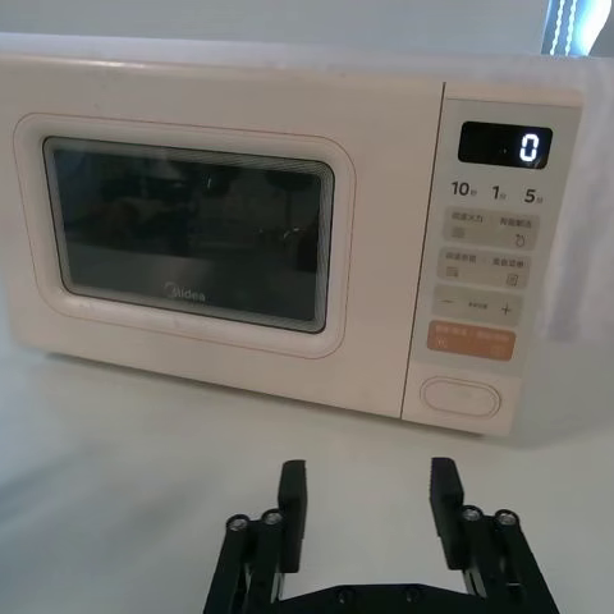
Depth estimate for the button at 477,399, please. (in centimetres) 36.7 cm
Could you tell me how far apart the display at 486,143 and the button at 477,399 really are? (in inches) 7.0 in
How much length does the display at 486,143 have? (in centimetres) 5.2 cm
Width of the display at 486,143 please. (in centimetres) 2.4 cm
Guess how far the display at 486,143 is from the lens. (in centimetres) 30.4 cm
